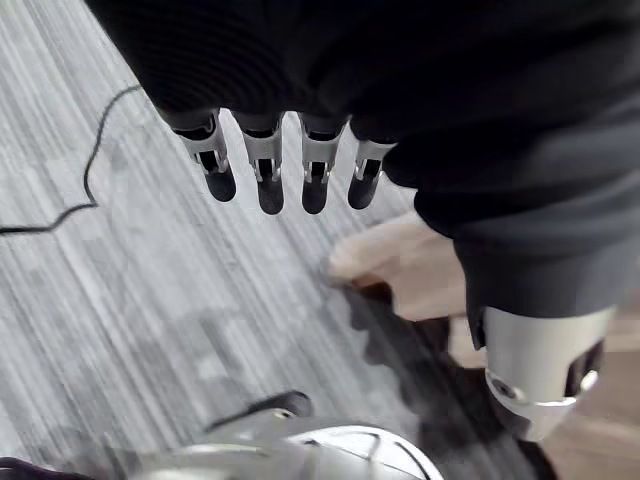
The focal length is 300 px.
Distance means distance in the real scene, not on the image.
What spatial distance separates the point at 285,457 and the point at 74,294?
530 millimetres

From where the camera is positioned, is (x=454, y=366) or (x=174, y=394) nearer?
(x=174, y=394)

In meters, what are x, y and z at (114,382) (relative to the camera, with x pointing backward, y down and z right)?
(-0.514, 0.226, -0.364)

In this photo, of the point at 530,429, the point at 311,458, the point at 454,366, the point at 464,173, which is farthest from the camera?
the point at 454,366

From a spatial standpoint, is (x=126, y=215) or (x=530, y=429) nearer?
(x=530, y=429)

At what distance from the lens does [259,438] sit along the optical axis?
0.743 ft

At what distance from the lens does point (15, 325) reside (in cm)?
49.7

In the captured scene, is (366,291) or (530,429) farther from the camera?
(366,291)

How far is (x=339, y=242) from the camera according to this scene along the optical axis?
63.2 cm

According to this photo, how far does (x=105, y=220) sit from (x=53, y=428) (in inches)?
13.82

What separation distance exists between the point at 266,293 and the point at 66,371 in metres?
0.348

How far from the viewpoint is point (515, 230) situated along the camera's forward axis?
61mm

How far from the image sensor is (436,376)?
0.629 m

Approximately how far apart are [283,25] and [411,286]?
448 millimetres

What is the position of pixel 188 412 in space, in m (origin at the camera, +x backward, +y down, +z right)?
(-0.527, 0.284, -0.244)

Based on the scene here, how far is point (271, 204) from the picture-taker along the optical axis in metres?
0.190

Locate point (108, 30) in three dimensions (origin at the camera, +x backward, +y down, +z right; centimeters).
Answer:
(-6.6, -4.8, -4.8)

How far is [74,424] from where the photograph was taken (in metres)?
0.492

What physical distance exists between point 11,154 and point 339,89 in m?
0.726

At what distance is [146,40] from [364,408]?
2.098ft

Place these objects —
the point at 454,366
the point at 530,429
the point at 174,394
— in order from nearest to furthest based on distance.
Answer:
the point at 530,429 < the point at 174,394 < the point at 454,366

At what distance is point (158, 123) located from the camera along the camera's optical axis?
0.588 m

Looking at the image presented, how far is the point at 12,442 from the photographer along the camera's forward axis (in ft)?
1.532
